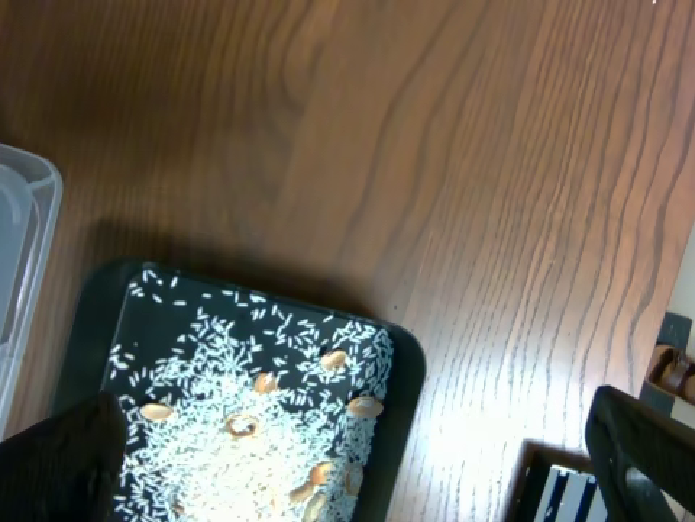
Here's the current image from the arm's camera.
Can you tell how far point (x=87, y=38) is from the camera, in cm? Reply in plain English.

Depth: 27.4 cm.

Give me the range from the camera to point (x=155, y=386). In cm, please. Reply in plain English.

28.1 cm, roughly.

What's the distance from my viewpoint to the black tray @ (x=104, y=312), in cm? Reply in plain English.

27.7 cm.

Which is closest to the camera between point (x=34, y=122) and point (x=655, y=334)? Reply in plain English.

Pretty sure it's point (x=34, y=122).

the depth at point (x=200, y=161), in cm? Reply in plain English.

Approximately 28.3 cm.

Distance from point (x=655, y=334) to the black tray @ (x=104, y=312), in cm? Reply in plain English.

That's roughly 35.6 cm.

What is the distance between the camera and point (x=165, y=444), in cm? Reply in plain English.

Roughly 28.3 cm from the viewpoint.

